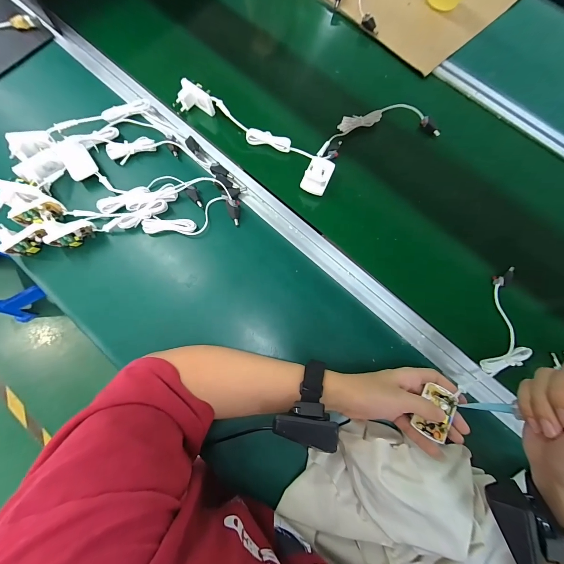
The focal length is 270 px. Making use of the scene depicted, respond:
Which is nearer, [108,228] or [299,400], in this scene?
[299,400]

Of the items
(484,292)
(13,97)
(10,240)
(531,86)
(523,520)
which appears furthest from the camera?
(531,86)

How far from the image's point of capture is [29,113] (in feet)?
1.61

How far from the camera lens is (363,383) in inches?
12.34

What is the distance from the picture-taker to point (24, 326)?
45.68 inches

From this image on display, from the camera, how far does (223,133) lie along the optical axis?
52.0 cm

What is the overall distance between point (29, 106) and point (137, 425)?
0.60 m

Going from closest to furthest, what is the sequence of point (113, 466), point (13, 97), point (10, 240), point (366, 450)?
point (113, 466) < point (366, 450) < point (10, 240) < point (13, 97)

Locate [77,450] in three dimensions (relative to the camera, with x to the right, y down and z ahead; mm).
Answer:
(-144, 119, 195)

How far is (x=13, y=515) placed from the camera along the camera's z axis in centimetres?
15.4

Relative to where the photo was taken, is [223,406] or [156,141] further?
[156,141]

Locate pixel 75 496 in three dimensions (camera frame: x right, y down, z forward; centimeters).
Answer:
(-12.4, 12.9, 16.6)

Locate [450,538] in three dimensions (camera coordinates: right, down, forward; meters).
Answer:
(0.175, 0.266, 0.276)

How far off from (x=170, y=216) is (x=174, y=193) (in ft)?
0.12

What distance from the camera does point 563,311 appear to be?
0.64 meters

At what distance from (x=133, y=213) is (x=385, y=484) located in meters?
0.48

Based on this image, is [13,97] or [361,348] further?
[13,97]

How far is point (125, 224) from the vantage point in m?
0.41

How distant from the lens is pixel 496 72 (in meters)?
0.85

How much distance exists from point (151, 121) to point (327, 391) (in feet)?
1.70

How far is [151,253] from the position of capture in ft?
1.42

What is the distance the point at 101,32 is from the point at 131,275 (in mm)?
634

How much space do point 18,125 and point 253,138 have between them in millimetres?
415
